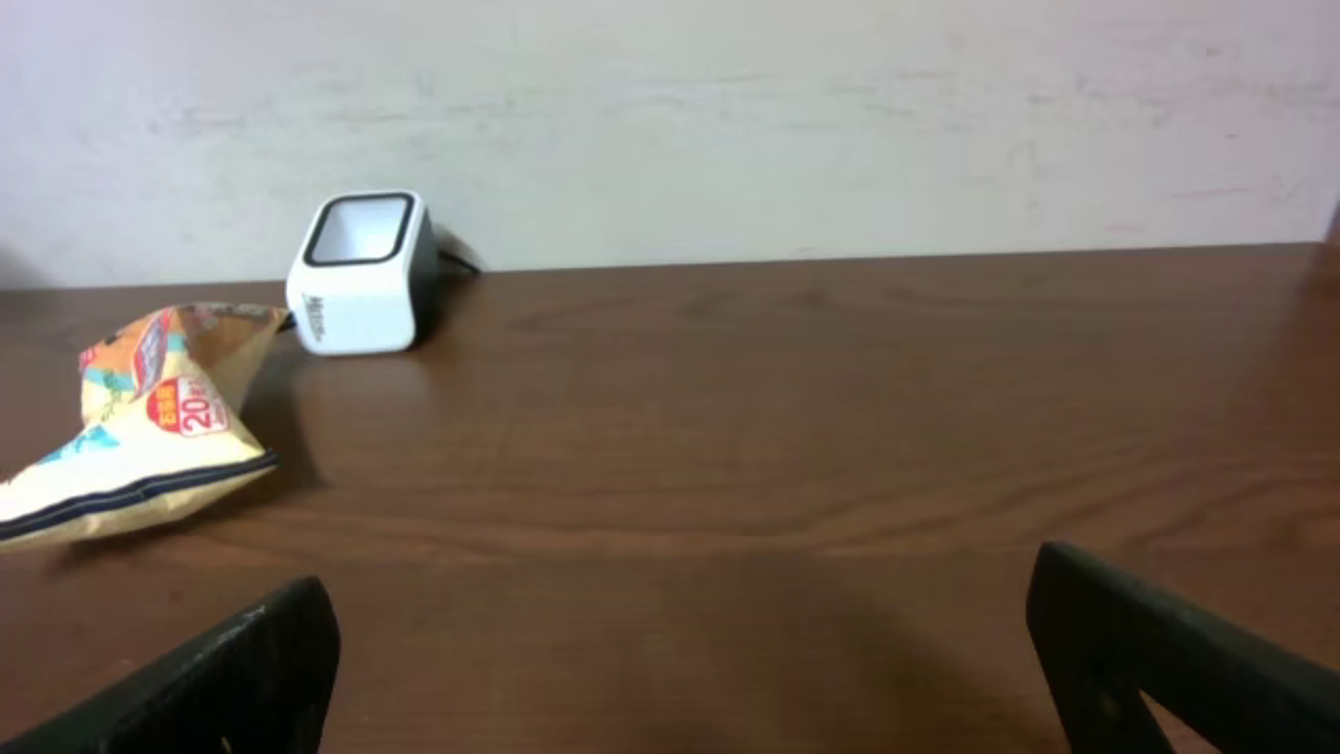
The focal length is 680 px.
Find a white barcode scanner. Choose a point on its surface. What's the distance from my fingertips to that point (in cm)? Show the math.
Where the fingertips would meet: at (662, 623), depth ≈ 9.5 cm
White barcode scanner: at (361, 292), depth ≈ 47.0 cm
Forward = object depth - fingertip depth = 47.0 - 9.5 = 37.5 cm
Right of the fingertips ≈ -21.0 cm
Down from the fingertips ≈ -9.2 cm
Distance = √(forward² + right² + down²) = √(37.5² + (-21.0)² + (-9.2)²) = 44.0 cm
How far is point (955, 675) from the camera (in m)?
0.257
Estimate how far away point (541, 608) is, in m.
0.294
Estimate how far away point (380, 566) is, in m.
0.320
